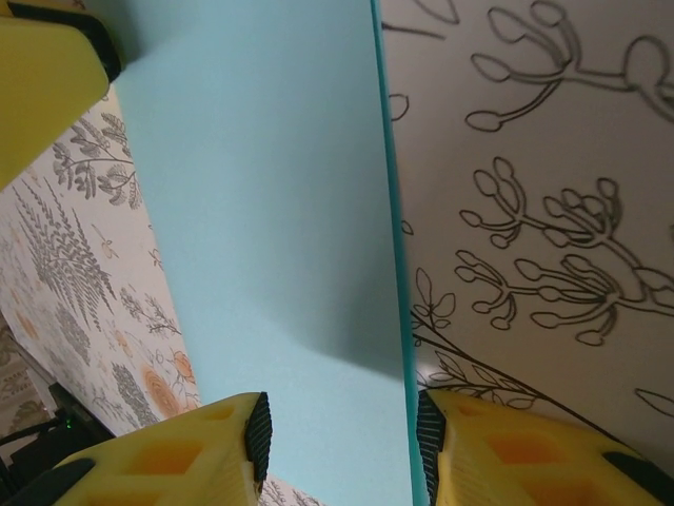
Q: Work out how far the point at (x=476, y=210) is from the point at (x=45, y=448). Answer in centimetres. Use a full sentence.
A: The real-world distance between the point at (x=476, y=210) and the point at (x=45, y=448) is approximately 49.1 centimeters.
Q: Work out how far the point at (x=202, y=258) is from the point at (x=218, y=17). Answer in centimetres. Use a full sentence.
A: The real-world distance between the point at (x=202, y=258) and the point at (x=218, y=17) is approximately 7.2 centimeters.
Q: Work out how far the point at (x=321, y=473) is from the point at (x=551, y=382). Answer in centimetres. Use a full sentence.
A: The real-world distance between the point at (x=321, y=473) and the point at (x=551, y=382) is approximately 9.7 centimeters.
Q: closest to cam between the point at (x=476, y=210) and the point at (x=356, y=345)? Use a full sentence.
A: Comparing how far the point at (x=476, y=210) and the point at (x=356, y=345) are from the camera, the nearer is the point at (x=476, y=210).
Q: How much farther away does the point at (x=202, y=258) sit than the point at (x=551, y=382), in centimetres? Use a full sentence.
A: From the camera, the point at (x=202, y=258) is more distant than the point at (x=551, y=382) by 6.2 centimeters.
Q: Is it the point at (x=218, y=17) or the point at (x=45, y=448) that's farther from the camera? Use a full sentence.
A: Of the point at (x=218, y=17) and the point at (x=45, y=448), the more distant from the viewpoint is the point at (x=45, y=448).
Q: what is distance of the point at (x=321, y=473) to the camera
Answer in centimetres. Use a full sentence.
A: The point at (x=321, y=473) lies at roughly 14.0 centimeters from the camera.
